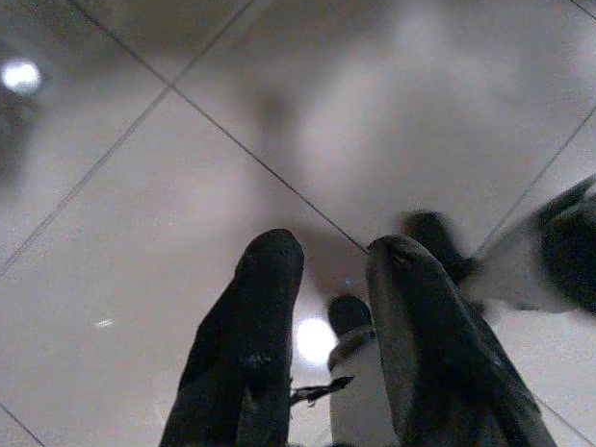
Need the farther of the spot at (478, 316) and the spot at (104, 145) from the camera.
spot at (104, 145)
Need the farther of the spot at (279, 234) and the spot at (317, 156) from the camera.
spot at (317, 156)
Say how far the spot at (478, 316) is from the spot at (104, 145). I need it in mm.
690
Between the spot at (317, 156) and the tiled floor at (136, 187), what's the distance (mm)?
295
